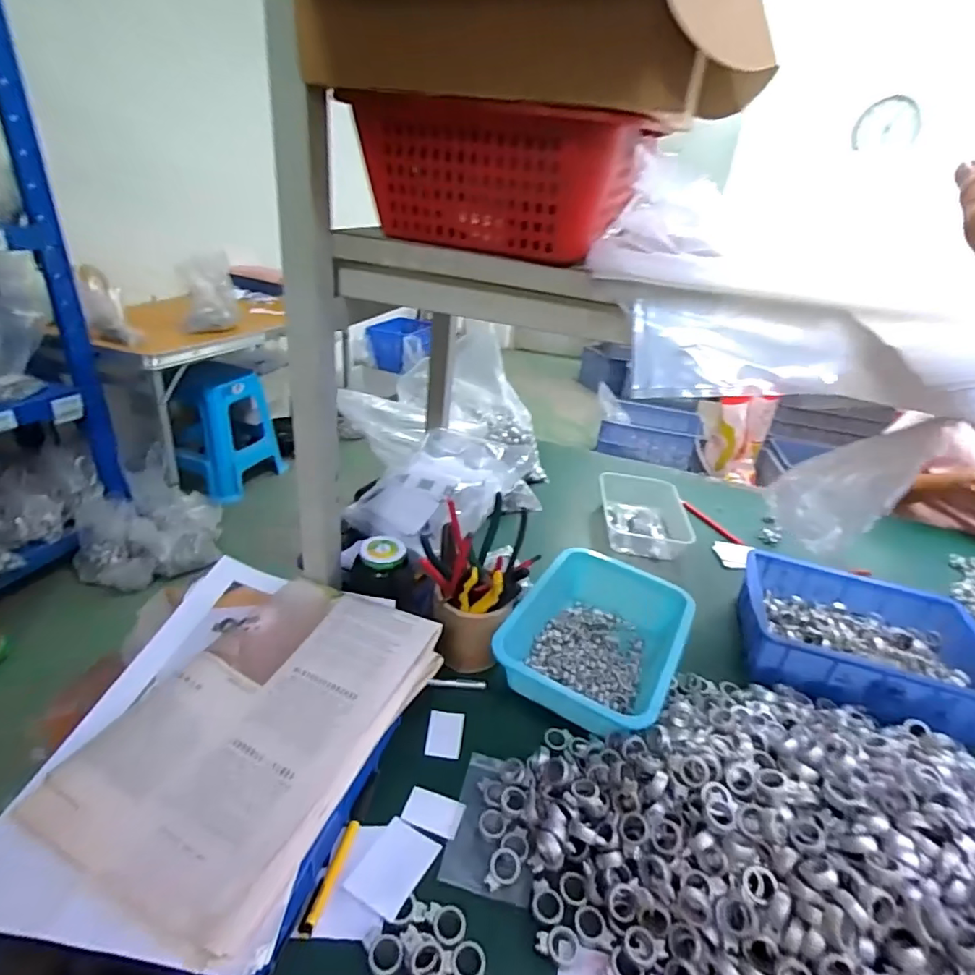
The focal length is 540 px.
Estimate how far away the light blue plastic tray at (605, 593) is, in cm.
70.0
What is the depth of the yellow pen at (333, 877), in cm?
45.9
